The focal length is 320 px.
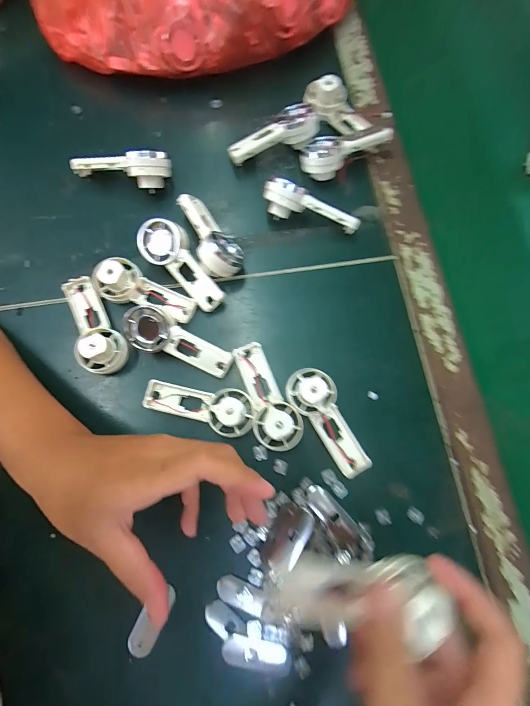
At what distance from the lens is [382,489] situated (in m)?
0.273

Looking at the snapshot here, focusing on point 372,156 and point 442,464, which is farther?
point 372,156

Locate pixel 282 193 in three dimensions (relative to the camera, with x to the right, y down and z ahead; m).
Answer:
(0.016, -0.148, 0.298)

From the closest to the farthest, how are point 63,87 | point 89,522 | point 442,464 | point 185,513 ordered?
point 89,522 < point 185,513 < point 442,464 < point 63,87

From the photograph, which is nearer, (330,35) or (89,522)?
(89,522)

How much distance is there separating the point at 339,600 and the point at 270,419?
122 mm

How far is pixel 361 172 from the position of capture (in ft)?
1.126

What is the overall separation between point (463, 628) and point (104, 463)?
0.703 ft

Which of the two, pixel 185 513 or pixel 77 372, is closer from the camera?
pixel 185 513

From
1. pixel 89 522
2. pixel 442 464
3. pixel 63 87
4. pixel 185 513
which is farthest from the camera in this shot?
pixel 63 87

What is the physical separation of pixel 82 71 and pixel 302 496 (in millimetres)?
498

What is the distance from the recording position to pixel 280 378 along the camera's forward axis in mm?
290

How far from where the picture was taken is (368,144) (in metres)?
0.318

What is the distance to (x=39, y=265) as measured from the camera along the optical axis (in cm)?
31.3

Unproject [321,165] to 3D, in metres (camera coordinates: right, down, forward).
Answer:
(0.054, -0.181, 0.309)

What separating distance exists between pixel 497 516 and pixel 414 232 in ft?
0.880

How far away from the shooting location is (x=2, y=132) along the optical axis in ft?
1.137

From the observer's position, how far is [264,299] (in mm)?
310

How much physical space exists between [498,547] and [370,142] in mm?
381

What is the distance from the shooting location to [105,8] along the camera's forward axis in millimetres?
309

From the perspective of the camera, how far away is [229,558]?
0.838ft

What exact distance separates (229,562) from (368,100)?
1.604ft

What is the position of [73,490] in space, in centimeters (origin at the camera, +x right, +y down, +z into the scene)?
(-11.1, 8.0, 18.7)
